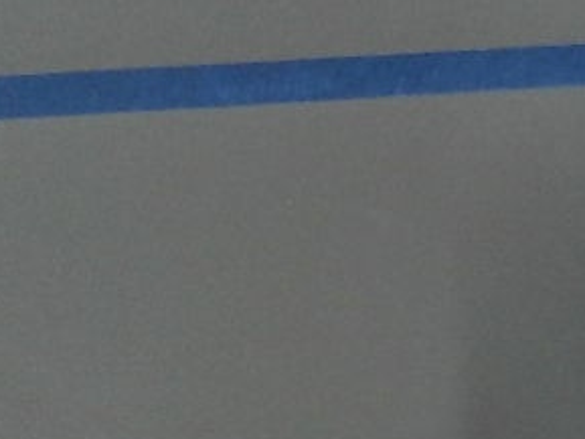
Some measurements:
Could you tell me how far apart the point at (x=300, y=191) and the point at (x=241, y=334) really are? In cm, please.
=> around 3.4cm
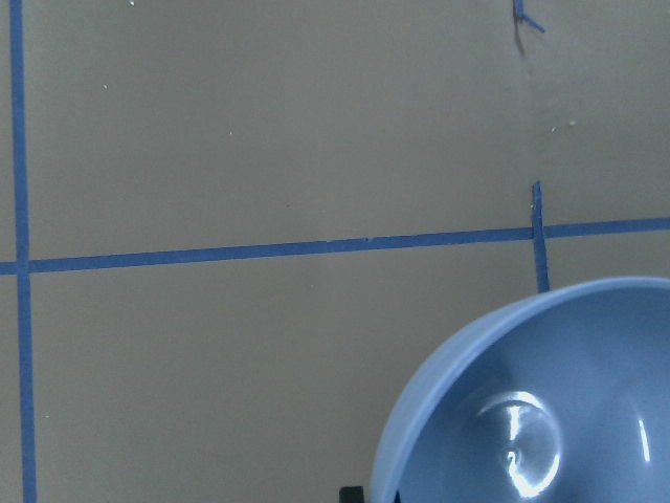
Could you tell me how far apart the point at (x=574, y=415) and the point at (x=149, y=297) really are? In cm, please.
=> around 29.9cm
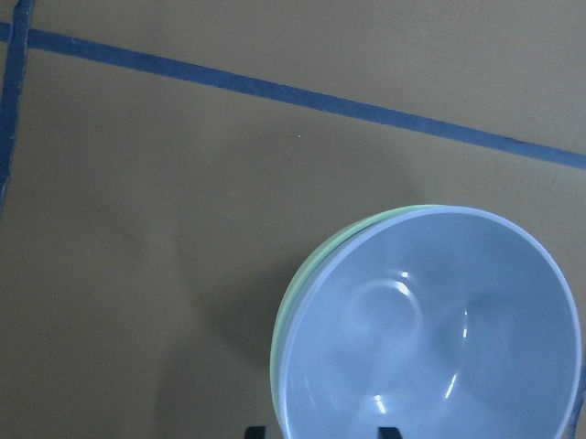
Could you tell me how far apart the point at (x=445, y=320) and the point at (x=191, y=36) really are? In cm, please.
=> around 22.0cm
